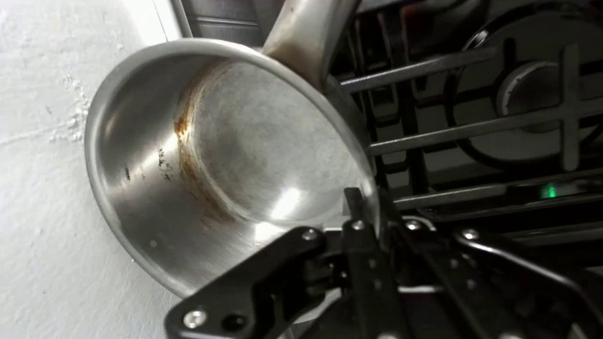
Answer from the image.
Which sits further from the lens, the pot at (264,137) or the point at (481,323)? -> the pot at (264,137)
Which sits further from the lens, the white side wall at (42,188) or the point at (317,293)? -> the white side wall at (42,188)
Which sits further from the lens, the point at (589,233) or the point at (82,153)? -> the point at (589,233)
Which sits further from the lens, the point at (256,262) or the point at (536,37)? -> the point at (536,37)
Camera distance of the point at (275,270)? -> 10.1 cm
